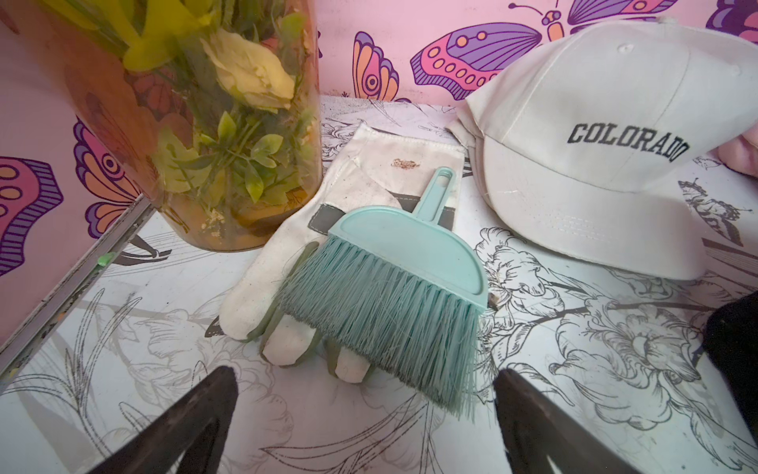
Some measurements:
tool tip to the cream cap at pixel <595, 143> (millimeters): 240
the white work glove at pixel <253, 295> lateral side relative to the gripper: left
jaw tips to the white work glove at pixel <253, 295> forward along the tool axis (millimeters): 79
depth at the teal brush at pixel <401, 263> (millimeters): 192
the teal brush at pixel <401, 263> side-to-side offset from the jaws (millimeters; positive means right): 25
